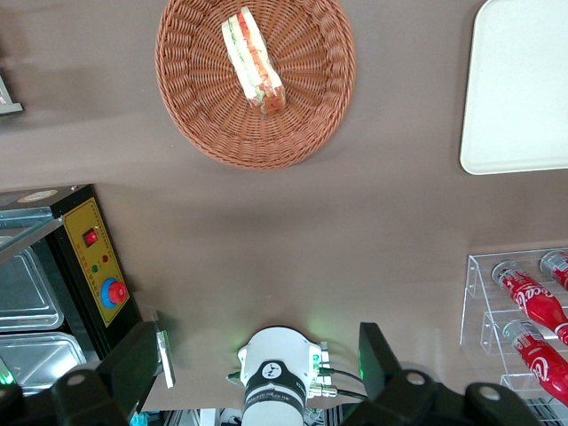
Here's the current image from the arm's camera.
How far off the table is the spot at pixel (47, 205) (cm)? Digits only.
10.4
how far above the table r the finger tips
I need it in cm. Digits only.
46.6
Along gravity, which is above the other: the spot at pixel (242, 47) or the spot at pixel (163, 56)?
spot at pixel (242, 47)
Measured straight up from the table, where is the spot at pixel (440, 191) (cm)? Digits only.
0.0
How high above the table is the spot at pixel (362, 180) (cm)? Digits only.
0.0
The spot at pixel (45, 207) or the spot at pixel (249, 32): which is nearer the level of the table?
spot at pixel (249, 32)
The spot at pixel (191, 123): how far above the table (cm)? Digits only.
3.8
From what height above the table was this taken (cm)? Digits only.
59.4
